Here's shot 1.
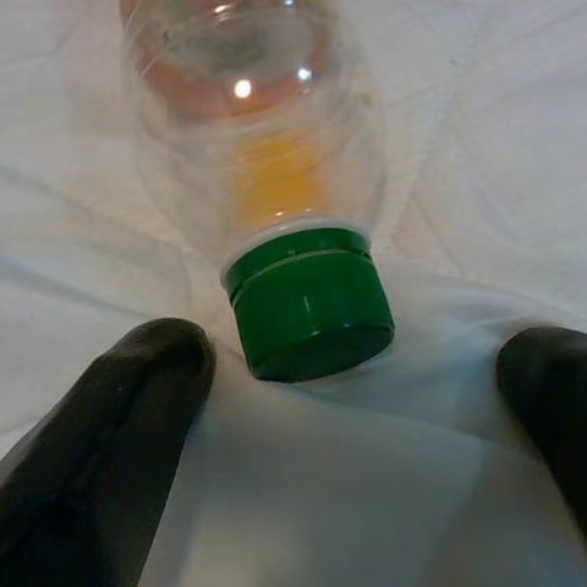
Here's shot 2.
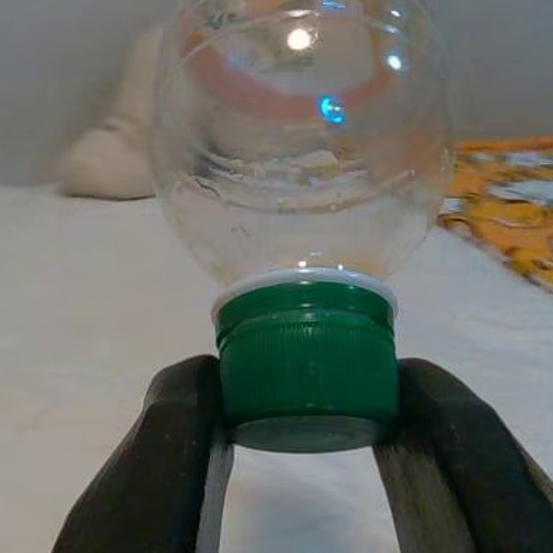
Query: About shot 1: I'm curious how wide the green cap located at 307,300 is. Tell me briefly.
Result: Approximately 0.028 m.
